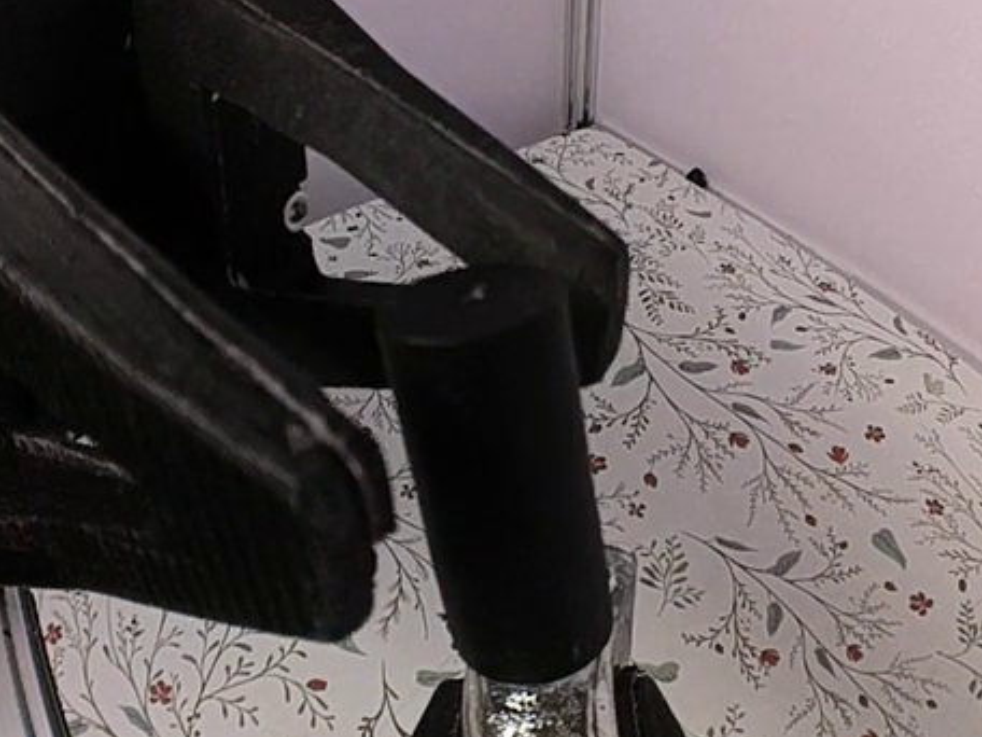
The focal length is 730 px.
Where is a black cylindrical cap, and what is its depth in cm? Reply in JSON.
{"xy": [474, 339], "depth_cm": 4.7}
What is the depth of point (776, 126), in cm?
67.3
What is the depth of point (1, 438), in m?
0.067
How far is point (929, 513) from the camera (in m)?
0.444
